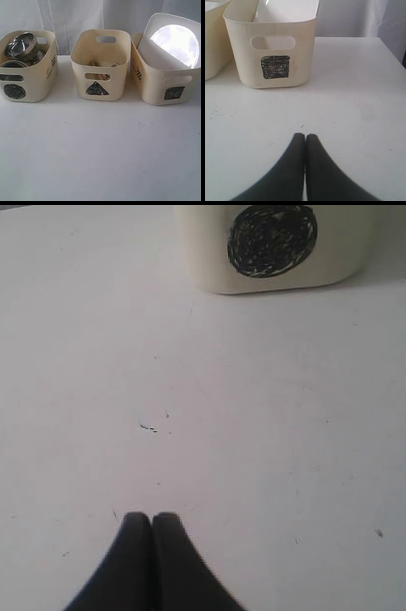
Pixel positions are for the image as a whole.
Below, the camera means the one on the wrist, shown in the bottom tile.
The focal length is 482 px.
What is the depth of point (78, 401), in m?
0.39
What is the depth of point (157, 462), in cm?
32.6
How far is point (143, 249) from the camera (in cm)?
55.4
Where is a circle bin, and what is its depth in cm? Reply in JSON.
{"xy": [273, 246], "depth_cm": 41.8}
